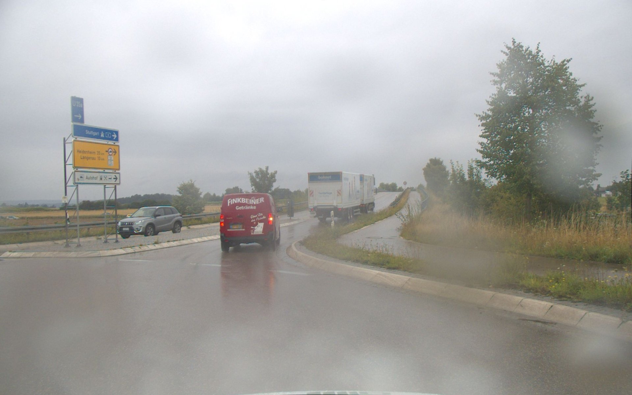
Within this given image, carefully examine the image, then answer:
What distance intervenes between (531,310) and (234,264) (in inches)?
459

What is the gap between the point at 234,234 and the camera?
17.3 meters

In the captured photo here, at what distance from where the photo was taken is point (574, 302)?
22.5ft

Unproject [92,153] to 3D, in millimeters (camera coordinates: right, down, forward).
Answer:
(-8615, -1457, 19985)

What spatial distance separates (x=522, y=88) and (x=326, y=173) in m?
21.9

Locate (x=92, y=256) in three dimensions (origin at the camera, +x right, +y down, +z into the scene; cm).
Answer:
(-746, 193, 1731)

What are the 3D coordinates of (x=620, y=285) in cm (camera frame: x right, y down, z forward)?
(377, 110, 670)

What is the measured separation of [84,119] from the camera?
19692mm

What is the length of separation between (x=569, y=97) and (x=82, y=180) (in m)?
17.1

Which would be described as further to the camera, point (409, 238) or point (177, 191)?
point (177, 191)

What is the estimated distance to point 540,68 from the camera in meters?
17.6

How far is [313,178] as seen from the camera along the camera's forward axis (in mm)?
38099

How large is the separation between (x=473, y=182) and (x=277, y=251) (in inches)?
751

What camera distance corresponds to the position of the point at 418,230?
19.7 m

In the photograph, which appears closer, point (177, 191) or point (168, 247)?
point (168, 247)

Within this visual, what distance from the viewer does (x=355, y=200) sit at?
1677 inches

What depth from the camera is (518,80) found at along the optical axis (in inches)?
659

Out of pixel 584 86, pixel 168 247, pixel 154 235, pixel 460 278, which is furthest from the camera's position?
pixel 154 235

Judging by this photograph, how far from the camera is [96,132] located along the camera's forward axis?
2021cm

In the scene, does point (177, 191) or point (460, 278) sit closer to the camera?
point (460, 278)

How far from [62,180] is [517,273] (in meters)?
16.9

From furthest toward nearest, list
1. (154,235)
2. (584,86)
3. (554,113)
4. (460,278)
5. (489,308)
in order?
(154,235)
(584,86)
(554,113)
(460,278)
(489,308)

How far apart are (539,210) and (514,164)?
2.54 meters
